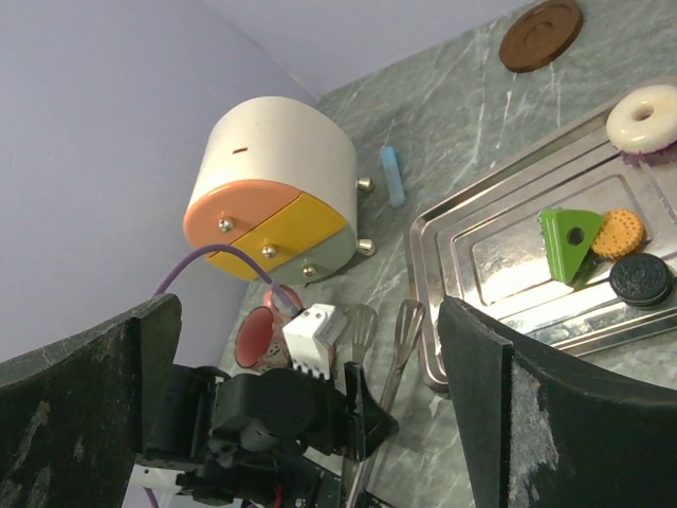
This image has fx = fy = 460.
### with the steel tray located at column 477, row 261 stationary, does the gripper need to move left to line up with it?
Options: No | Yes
No

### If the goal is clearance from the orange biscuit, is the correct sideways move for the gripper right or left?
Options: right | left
left

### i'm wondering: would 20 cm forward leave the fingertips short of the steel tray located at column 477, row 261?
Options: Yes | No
Yes

